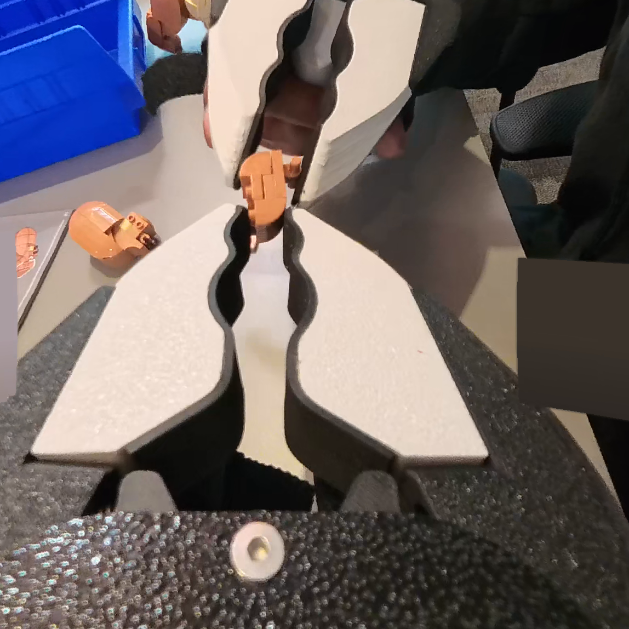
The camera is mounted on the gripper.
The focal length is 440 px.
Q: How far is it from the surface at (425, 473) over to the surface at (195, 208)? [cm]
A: Roughly 27.2 cm in a straight line.
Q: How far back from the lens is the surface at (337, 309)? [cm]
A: Looks like 9.0 cm.
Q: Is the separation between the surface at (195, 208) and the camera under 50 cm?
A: yes
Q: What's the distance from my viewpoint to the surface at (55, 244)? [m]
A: I'd say 0.301 m.
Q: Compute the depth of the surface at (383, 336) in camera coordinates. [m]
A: I'd say 0.086 m.
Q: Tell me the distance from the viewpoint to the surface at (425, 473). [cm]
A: About 6.7 cm from the camera.
